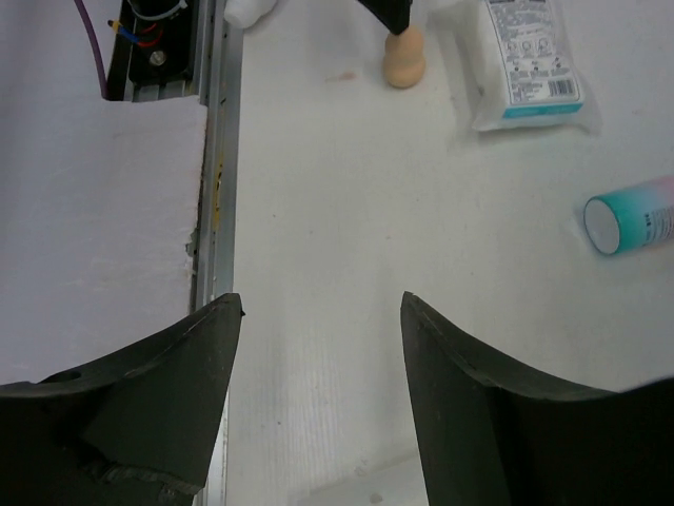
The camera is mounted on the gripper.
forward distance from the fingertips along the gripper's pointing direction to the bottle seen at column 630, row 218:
4.4 inches
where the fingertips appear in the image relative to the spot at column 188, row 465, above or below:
above
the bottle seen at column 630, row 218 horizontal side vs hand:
right
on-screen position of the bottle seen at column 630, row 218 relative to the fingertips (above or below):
above
